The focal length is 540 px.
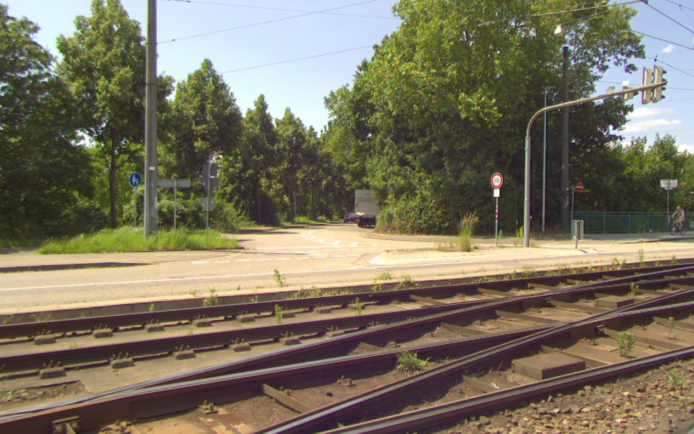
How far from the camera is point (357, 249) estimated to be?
18.8m

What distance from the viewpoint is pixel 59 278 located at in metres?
10.9

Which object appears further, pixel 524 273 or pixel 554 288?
pixel 524 273

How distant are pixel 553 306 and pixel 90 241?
15.6 m

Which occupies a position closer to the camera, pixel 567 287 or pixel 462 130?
pixel 567 287

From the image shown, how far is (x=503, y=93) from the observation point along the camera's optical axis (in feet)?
107

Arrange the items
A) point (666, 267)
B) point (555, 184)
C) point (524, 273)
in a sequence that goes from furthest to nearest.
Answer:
1. point (555, 184)
2. point (666, 267)
3. point (524, 273)

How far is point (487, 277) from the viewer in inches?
433

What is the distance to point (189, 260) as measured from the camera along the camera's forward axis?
14.4 metres

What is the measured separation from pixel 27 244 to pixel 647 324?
18.3 meters

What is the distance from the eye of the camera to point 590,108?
36670 mm

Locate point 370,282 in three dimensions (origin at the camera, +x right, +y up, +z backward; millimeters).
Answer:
(449, -1189, -10349)

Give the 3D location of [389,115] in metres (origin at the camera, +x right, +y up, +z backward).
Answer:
(3.27, 7.62, -41.76)

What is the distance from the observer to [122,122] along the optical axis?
2517 centimetres

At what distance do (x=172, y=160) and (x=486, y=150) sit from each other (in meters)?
21.1

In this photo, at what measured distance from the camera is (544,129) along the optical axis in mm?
37491

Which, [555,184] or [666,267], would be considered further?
[555,184]

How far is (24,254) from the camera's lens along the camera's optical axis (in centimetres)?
1405

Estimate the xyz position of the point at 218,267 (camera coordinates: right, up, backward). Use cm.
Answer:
(-315, -118, -1309)

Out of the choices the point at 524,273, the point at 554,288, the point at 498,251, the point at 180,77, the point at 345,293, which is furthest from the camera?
the point at 180,77

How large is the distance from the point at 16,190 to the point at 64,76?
243 inches

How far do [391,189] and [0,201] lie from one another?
24025 millimetres

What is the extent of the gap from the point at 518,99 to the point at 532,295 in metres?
30.1
